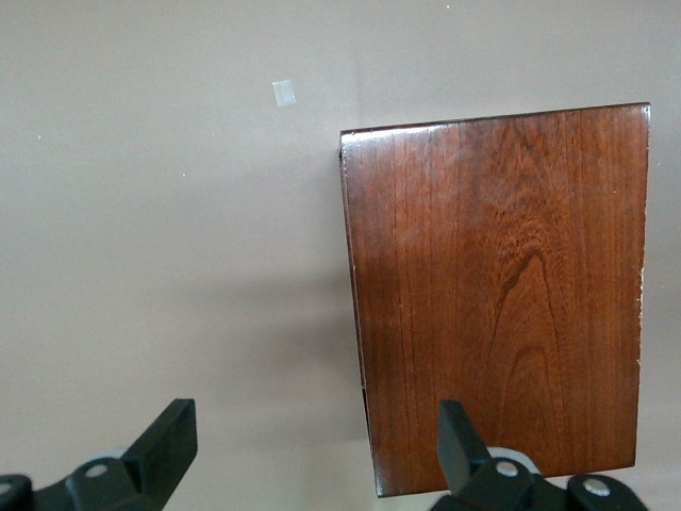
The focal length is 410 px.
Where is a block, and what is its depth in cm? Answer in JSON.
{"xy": [495, 228], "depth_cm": 35.0}
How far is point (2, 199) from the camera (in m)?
0.53
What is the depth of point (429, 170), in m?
0.34
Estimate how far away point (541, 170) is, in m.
0.34
